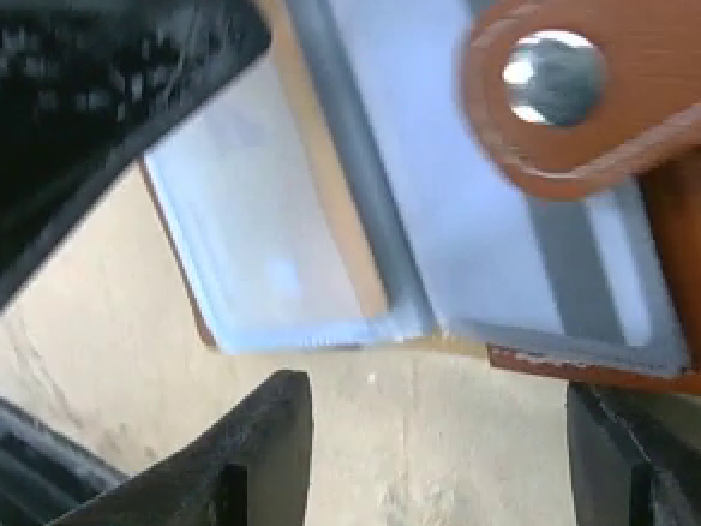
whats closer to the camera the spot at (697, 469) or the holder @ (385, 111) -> spot at (697, 469)
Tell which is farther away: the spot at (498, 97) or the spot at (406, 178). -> spot at (406, 178)
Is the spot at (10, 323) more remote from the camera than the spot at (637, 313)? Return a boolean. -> true
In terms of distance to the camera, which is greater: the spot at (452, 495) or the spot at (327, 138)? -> spot at (452, 495)
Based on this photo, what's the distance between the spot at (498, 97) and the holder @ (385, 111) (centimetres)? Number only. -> 4.9
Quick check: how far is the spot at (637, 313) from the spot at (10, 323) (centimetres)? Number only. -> 33.2
